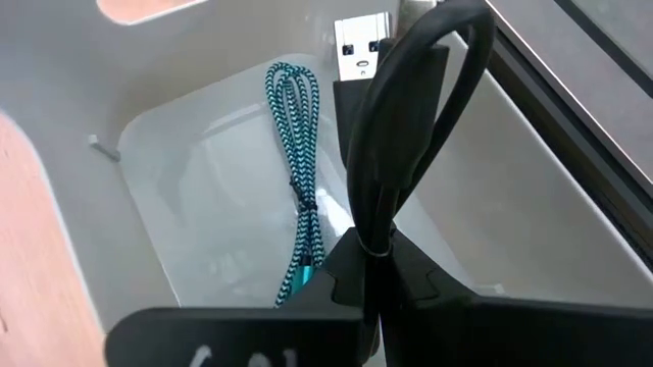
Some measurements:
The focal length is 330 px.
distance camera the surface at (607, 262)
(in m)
Around 0.097m
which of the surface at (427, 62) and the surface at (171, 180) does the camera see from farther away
The surface at (171, 180)
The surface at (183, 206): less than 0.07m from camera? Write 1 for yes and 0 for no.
0
